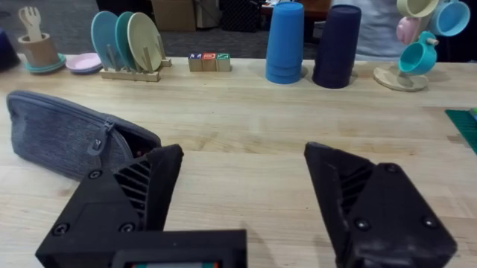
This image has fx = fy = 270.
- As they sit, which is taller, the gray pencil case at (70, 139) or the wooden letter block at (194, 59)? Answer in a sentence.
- Of the gray pencil case at (70, 139) and the wooden letter block at (194, 59), the gray pencil case is taller.
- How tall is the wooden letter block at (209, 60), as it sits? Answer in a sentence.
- In this pose, the height of the wooden letter block at (209, 60) is 3.8 centimeters.
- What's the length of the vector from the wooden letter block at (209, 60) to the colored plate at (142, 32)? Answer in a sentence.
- From the wooden letter block at (209, 60) to the colored plate at (142, 32) it is 14.0 centimeters.
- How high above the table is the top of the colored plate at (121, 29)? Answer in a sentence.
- Measured up from the table, the highest point of the colored plate at (121, 29) is at 11.9 centimeters.
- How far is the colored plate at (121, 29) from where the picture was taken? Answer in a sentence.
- In this image, the depth of the colored plate at (121, 29) is roughly 51.1 centimeters.
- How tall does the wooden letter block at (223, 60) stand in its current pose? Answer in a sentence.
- The wooden letter block at (223, 60) stands 3.0 centimeters high.
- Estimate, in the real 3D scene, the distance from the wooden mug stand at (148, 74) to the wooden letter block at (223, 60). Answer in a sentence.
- Between the wooden mug stand at (148, 74) and the wooden letter block at (223, 60), the distance is 15.6 centimeters.
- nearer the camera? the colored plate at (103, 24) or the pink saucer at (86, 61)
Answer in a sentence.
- Between the colored plate at (103, 24) and the pink saucer at (86, 61), the one more in the foreground is the colored plate.
